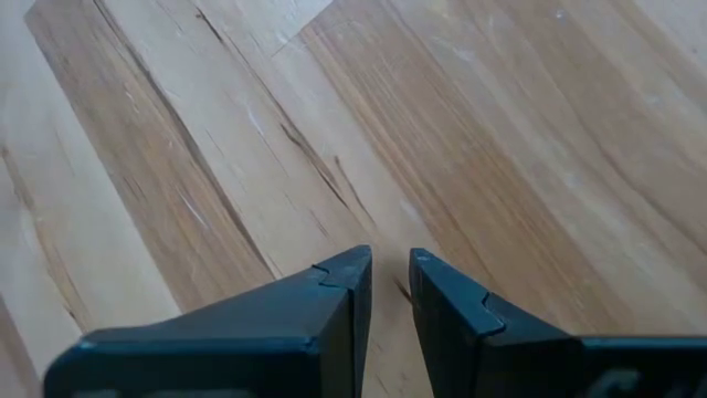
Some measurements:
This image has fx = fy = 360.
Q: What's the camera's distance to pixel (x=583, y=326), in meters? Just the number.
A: 0.101
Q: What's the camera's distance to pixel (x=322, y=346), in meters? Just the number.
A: 0.040
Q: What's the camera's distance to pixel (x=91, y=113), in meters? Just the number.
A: 0.156
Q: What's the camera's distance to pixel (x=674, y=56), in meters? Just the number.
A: 0.094
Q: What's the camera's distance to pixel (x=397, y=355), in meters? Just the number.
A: 0.117
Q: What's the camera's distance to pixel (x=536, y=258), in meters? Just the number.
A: 0.104
